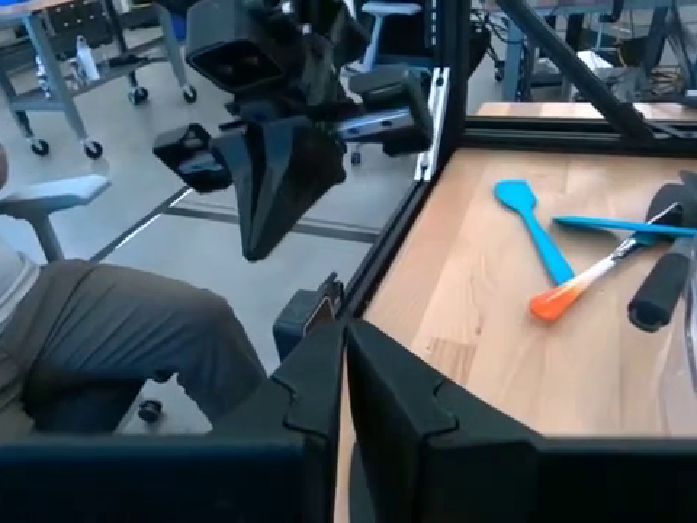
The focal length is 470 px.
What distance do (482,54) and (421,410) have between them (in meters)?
2.150

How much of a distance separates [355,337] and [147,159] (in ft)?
10.870

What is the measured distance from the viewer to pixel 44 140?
3.394m

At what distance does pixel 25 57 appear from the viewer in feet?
11.029

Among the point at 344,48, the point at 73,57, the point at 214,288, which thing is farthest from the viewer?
the point at 73,57

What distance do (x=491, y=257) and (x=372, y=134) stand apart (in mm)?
232

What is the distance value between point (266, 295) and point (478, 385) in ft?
4.783

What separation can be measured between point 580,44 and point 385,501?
11.899 feet

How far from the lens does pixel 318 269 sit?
185.6cm

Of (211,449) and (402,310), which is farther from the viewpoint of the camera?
(402,310)

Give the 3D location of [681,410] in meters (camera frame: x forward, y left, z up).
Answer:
(0.317, -0.208, -0.094)

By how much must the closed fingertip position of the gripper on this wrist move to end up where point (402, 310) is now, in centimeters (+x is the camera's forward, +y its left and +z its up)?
(30.6, -4.6, -2.4)

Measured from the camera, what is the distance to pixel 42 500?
1.27 inches

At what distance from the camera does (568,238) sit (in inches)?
18.71

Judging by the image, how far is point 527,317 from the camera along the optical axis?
39.4 cm

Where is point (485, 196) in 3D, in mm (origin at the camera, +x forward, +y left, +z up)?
(557, -155, 74)

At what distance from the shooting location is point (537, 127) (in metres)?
0.666

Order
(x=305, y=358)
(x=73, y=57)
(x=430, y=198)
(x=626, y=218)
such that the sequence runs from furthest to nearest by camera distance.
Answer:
(x=73, y=57) > (x=430, y=198) > (x=626, y=218) > (x=305, y=358)

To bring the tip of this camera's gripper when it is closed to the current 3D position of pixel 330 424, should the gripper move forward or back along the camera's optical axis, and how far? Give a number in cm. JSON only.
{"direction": "back", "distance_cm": 4.8}

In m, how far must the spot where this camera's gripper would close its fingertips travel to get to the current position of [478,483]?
0.063

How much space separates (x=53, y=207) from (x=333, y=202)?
1520mm

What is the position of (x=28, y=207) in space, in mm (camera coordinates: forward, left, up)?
(882, 642, 109)

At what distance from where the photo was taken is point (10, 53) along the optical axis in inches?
129.59

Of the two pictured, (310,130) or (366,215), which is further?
(366,215)

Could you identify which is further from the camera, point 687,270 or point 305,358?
point 687,270

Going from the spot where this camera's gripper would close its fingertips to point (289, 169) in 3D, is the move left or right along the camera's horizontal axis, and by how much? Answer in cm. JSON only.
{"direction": "left", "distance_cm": 3.3}

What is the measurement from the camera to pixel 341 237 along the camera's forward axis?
6.653 ft
